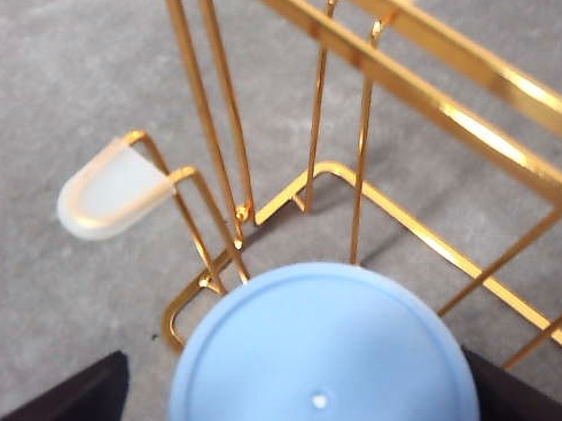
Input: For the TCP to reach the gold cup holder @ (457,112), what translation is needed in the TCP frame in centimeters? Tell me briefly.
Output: 2.7 cm right, 6.1 cm up and 1.5 cm back to reach the gold cup holder @ (457,112).
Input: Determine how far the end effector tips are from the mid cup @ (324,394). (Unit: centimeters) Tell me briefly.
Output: About 3.0 cm.
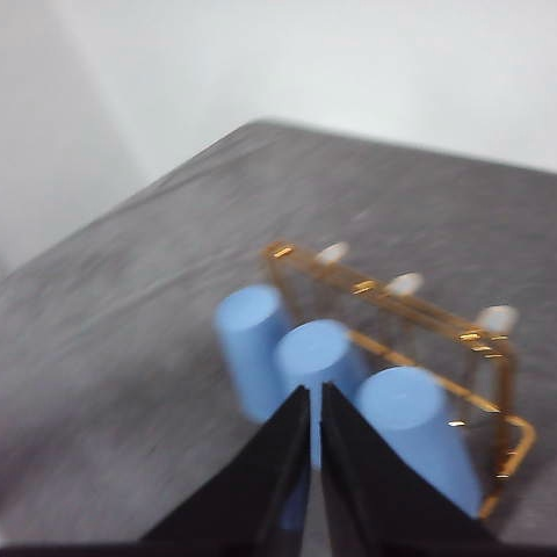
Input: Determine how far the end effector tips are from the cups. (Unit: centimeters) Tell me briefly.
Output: About 27.1 cm.
